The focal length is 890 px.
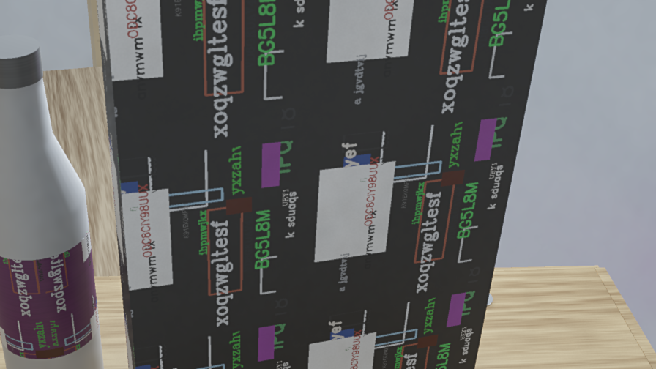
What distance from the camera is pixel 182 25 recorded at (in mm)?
373

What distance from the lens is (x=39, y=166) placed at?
1.583 feet

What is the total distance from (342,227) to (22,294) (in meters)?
0.20

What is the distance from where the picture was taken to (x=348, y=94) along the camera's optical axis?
1.367 feet

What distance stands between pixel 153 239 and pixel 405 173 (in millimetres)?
129

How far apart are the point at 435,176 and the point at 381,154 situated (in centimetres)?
3.6

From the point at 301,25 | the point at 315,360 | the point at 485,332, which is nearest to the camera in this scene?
the point at 301,25

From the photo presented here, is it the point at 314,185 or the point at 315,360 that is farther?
the point at 315,360

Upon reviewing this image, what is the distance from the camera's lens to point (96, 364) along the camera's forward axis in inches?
22.44

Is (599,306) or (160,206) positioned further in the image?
(599,306)

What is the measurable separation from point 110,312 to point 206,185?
25.6 cm

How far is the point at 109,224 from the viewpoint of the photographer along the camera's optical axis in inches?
48.98

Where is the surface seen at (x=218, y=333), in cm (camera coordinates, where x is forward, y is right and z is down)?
(47.0, -5.8, 7.9)

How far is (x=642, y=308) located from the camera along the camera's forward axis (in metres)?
2.54

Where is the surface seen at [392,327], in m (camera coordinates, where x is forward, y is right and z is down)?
(0.509, 0.037, 0.082)

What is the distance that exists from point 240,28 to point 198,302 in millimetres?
149

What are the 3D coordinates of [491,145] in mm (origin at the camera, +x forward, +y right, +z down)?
(460, 84, -20)

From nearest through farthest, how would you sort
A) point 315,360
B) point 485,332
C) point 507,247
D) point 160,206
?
1. point 160,206
2. point 315,360
3. point 485,332
4. point 507,247

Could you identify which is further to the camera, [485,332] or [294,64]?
[485,332]

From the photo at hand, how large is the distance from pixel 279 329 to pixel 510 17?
203 millimetres

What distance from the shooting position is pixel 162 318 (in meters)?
0.45

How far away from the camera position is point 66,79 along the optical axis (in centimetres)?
161.4

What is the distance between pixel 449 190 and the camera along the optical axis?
468 millimetres
